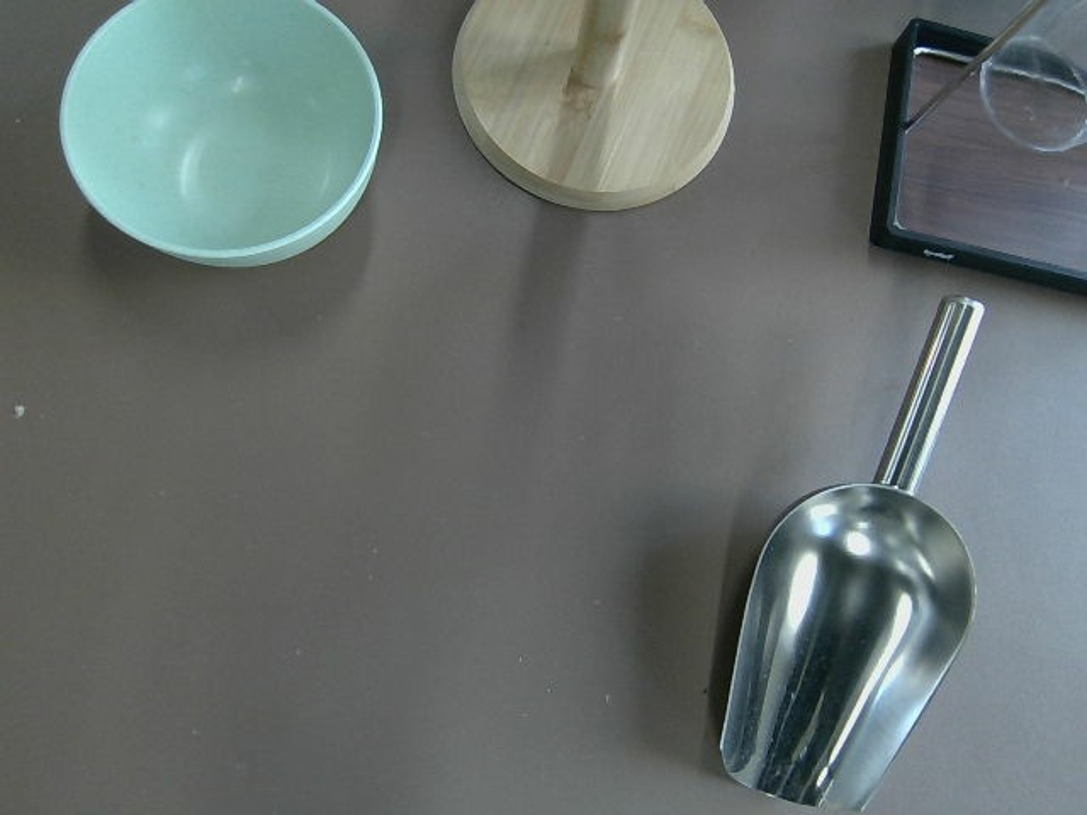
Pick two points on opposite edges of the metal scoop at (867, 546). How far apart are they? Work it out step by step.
Physical size ≈ 9.5 cm
Endpoints: (785, 515), (974, 586)
Apparent size = √((974 − 785)² + (586 − 515)²) = 202 px
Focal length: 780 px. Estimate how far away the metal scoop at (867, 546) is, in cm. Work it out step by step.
Distance from the camera = focal length × physical size ÷ apparent size = 780 × 9.5 ÷ 202 = 36.7 cm
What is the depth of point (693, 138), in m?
0.41
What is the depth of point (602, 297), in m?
0.40
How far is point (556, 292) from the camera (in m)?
0.40
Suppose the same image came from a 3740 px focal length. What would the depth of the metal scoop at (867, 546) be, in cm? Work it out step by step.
Distance from the camera = focal length × physical size ÷ apparent size = 3740 × 9.5 ÷ 202 = 175.9 cm
